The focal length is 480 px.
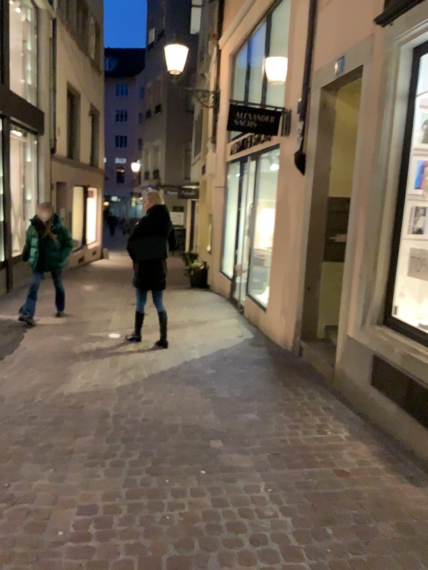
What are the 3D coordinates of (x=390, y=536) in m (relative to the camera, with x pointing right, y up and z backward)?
(0.79, -1.15, -2.13)

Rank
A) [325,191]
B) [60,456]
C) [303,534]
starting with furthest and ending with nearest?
1. [325,191]
2. [60,456]
3. [303,534]

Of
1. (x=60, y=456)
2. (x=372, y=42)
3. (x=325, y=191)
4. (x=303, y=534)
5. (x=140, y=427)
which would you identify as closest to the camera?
(x=303, y=534)

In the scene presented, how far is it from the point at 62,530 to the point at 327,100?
4238mm

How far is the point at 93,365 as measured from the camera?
453 cm

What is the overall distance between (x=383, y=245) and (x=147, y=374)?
2.34m

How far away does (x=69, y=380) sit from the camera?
4.06 metres

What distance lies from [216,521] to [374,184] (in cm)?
257

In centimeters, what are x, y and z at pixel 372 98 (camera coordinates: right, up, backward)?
(119, 135, -356)

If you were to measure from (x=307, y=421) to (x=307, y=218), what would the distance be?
2.26m

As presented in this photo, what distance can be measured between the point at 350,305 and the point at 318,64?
245 centimetres

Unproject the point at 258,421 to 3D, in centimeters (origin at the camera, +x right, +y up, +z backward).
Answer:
(32, -101, -340)

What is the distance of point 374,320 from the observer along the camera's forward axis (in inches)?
144

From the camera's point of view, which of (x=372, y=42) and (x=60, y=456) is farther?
(x=372, y=42)

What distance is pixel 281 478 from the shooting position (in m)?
2.60

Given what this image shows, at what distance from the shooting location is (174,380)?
4227 millimetres

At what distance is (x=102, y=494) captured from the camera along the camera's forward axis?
2402 millimetres

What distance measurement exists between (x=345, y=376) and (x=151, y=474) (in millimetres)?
1926

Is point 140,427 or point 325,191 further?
point 325,191

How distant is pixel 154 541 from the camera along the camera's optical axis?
2068mm

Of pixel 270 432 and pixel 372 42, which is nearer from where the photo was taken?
pixel 270 432

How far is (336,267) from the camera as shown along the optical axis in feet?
16.1

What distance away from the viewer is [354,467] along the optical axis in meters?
2.75
